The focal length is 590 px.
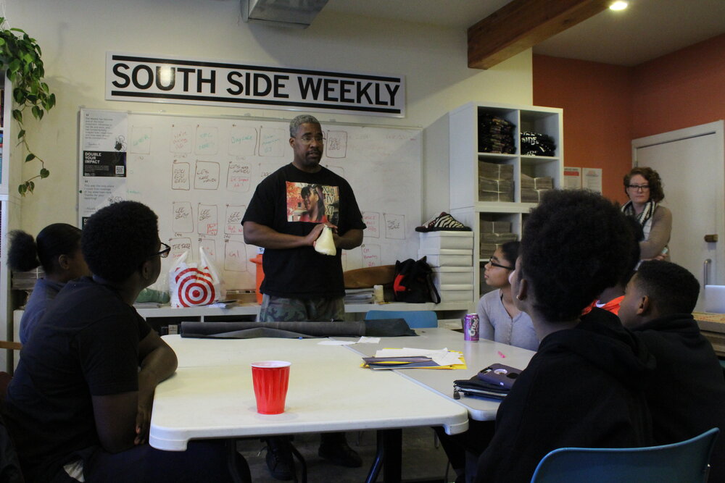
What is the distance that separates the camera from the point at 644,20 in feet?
15.6

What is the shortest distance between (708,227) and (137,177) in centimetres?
474

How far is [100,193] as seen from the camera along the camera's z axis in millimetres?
3961

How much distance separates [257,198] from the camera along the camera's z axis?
286cm

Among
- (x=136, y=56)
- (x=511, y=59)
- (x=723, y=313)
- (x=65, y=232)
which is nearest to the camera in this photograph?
(x=65, y=232)

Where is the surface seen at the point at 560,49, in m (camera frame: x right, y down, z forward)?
(1.81, -1.75, 5.39)

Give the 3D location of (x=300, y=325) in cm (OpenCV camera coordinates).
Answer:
(-26, 36, 250)

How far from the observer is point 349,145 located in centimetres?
446

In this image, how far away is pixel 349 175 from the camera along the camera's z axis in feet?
14.6

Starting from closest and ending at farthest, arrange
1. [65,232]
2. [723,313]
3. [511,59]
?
[65,232], [723,313], [511,59]

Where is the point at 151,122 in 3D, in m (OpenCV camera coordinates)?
(-1.45, -0.82, 4.06)

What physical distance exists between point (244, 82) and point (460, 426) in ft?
11.6

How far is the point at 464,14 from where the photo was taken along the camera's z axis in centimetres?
451

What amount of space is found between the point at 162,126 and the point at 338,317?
210 centimetres

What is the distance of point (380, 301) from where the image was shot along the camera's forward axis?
13.6ft

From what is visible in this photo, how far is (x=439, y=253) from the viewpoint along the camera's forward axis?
4227 millimetres

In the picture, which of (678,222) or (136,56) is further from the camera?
(678,222)

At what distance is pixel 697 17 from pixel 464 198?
241cm

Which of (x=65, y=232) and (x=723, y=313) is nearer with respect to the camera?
(x=65, y=232)

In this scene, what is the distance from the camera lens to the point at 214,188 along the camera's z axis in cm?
417

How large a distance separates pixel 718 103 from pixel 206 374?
5.09m

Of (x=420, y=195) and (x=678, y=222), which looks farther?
(x=678, y=222)

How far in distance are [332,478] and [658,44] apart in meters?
4.77
